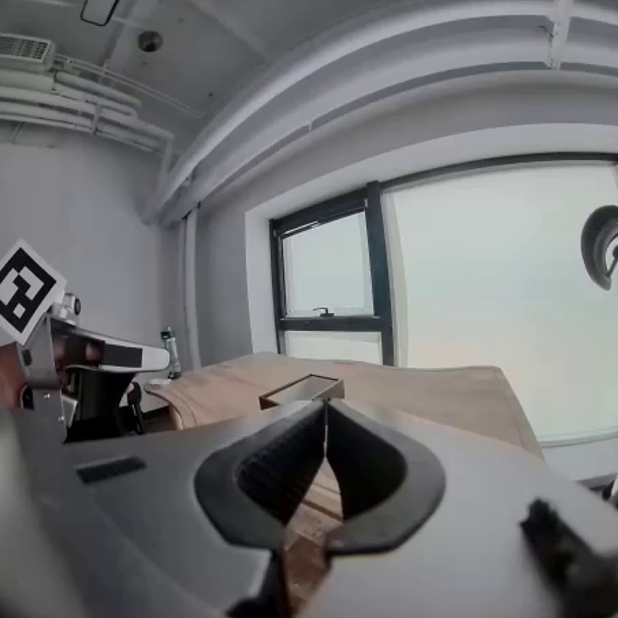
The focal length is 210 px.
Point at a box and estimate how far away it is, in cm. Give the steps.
Location: (301, 390)
Edge pixels: (261, 395), (344, 384)
Size in the image = sqrt((344 - 261)^2 + (395 - 384)^2) = 84 px
Real size: about 22.6 cm
Distance from the camera = focal length * real size / size in the image = 210 * 22.6 / 84 = 56.5 cm
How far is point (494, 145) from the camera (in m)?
0.748
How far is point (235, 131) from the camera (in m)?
1.063
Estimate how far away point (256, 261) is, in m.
1.579
